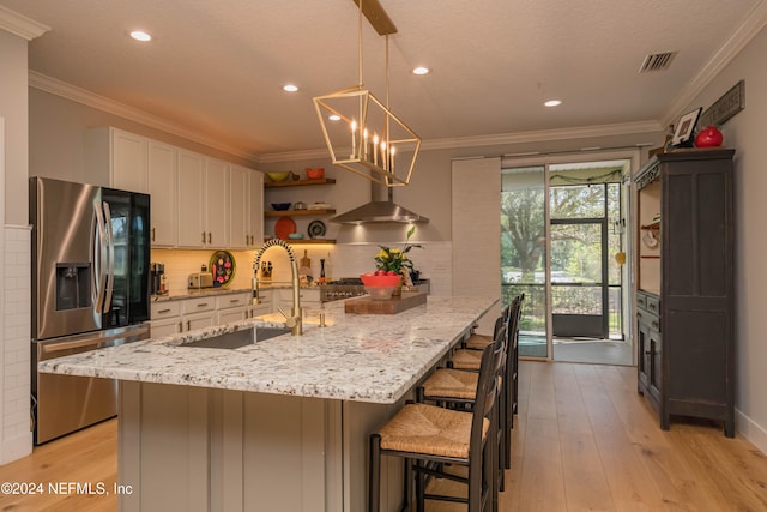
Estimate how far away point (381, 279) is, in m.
2.832
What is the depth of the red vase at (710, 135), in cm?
323.7
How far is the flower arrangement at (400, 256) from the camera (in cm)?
291.8
